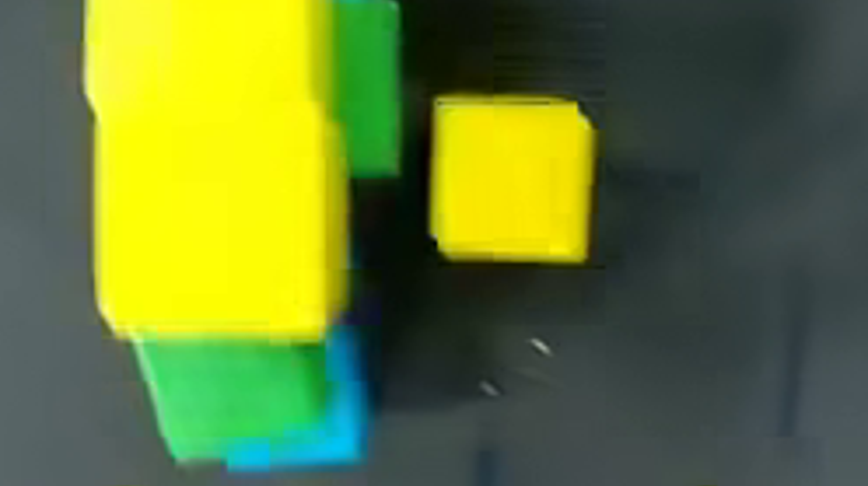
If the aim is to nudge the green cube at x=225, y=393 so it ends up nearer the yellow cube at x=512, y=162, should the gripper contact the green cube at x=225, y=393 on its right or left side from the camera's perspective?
left

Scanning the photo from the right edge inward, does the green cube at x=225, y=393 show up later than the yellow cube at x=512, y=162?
yes

